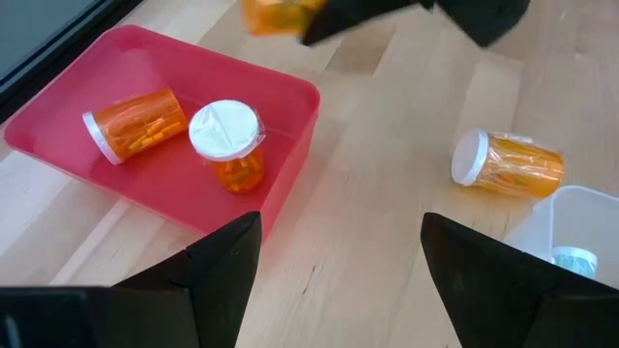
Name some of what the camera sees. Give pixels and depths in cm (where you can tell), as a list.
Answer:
- table (368, 222): 24.9 cm
- clear bin (580, 209)

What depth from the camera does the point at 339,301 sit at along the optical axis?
222 mm

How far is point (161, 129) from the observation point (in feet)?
0.834

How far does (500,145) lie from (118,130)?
0.957 ft

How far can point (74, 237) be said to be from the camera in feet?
0.781

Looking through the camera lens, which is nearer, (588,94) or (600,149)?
(600,149)

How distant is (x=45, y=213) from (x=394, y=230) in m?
0.277

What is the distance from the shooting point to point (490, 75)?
32.5 cm

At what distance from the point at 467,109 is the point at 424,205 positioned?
0.384ft

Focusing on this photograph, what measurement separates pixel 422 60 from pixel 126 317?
352mm

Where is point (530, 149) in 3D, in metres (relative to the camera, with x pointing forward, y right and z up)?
(0.238, 0.167, 0.021)

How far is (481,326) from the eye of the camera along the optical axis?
72 mm

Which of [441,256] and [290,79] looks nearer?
[441,256]

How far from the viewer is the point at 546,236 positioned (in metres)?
0.189

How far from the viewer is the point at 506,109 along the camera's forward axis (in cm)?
30.4

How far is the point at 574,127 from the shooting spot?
0.973ft

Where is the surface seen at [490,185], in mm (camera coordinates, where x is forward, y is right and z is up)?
(242, 139, -6)

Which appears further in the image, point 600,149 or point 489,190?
point 600,149
